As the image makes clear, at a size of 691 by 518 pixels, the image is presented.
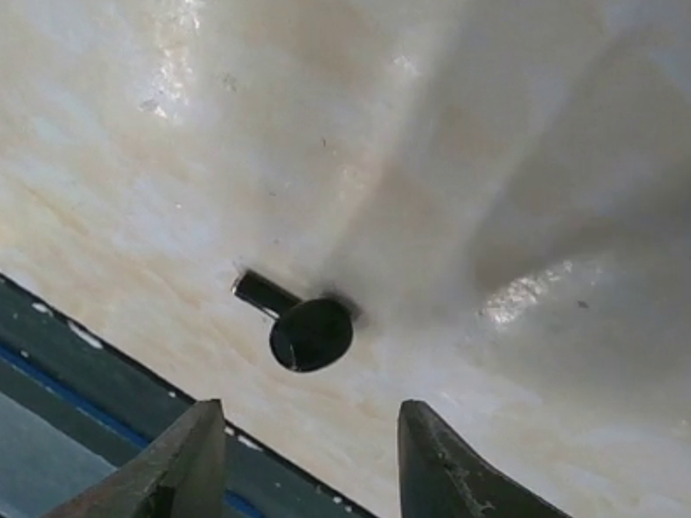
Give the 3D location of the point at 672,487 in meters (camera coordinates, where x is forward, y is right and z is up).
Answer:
(0.158, 0.069, -0.048)

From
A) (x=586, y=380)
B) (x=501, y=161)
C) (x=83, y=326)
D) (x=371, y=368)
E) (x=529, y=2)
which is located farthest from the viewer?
(x=83, y=326)

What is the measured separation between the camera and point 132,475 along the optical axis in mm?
101

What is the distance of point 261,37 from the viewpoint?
0.402 ft

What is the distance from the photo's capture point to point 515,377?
0.157 metres

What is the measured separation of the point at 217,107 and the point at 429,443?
2.82 inches

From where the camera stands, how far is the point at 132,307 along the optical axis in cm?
22.5

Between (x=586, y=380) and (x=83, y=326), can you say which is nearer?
(x=586, y=380)

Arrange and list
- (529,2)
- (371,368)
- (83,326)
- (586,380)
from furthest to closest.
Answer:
(83,326)
(371,368)
(586,380)
(529,2)

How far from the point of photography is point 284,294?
17.7 centimetres

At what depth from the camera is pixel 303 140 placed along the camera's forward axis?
0.136 meters

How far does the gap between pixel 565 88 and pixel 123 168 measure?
4.12 inches

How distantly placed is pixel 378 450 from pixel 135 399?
4.40 inches

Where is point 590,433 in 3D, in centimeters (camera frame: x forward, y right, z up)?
(15.8, 5.2, -3.7)

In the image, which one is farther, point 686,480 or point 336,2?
point 686,480

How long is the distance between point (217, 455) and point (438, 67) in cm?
7.2

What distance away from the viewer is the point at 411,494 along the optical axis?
0.390 ft

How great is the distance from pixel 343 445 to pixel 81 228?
0.098m

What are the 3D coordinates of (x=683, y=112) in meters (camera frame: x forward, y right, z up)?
(0.097, 0.043, 0.018)

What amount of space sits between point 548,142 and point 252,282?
8.7cm

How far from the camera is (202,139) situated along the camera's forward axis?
0.489 ft

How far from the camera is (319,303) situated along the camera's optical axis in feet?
0.549
